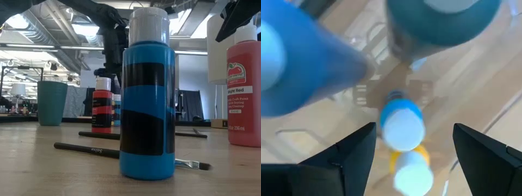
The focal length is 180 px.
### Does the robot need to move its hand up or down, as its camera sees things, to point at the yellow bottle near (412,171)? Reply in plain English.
To point right at the yellow bottle near (412,171), the image-frame shift for the gripper is down.

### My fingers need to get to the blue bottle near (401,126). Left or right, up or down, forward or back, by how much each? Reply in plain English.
Expressed in the hand's own frame, the displacement to the blue bottle near (401,126) is 0.3 inches left, 0.0 inches up and 0.2 inches forward.

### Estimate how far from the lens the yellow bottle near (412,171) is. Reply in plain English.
Along the camera's viewing axis, the yellow bottle near (412,171) is 4.7 inches out.

